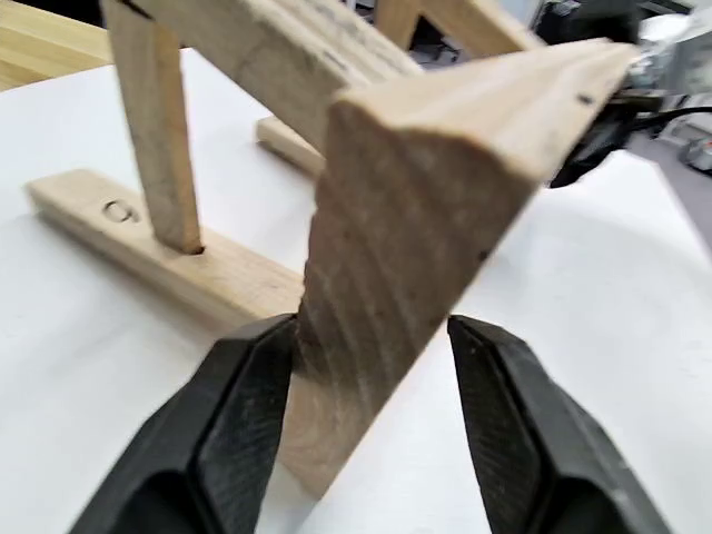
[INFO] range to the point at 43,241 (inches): 7.4
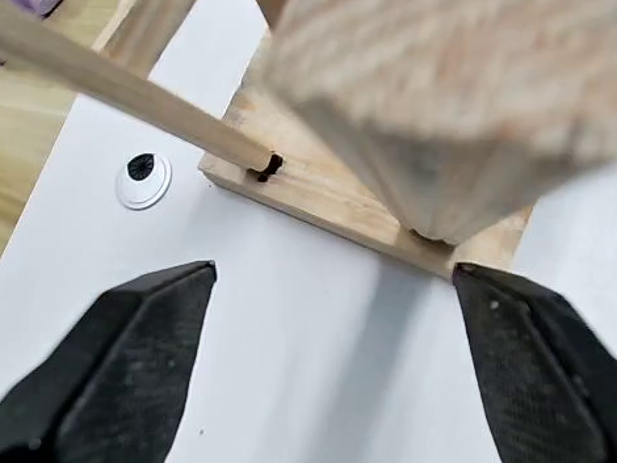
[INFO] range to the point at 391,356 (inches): 9.9
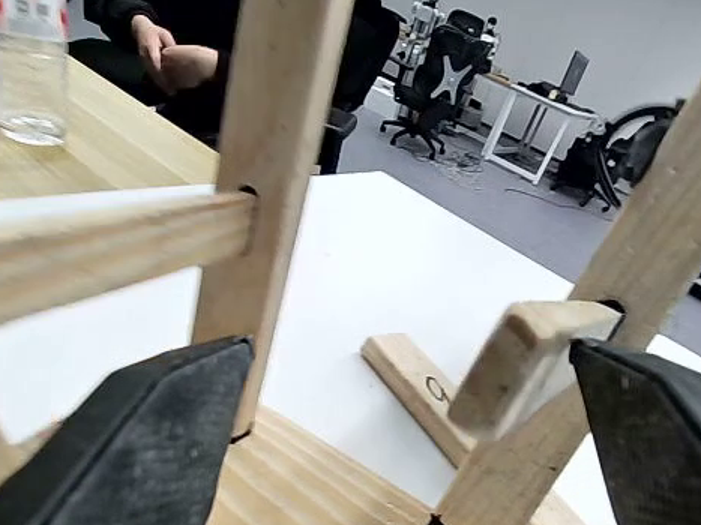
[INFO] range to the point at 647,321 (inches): 6.0
